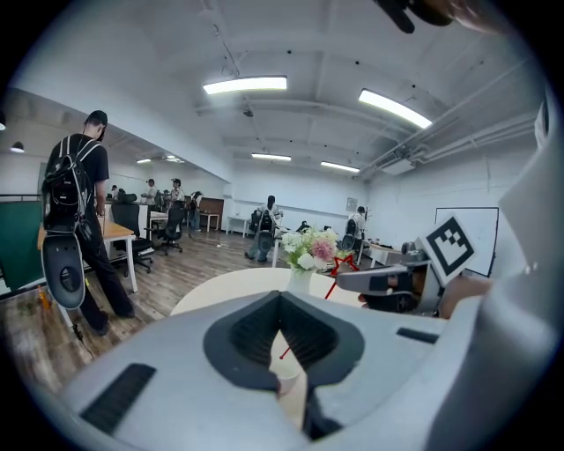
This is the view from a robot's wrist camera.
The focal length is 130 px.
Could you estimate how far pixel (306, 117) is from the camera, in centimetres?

247.0 centimetres

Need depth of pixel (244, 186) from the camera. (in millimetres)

4835 millimetres

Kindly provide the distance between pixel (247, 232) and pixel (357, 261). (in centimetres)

379.1 centimetres

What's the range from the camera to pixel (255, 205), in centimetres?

488.0 centimetres

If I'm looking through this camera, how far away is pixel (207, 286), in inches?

21.2 inches

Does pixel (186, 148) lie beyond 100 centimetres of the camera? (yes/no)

yes

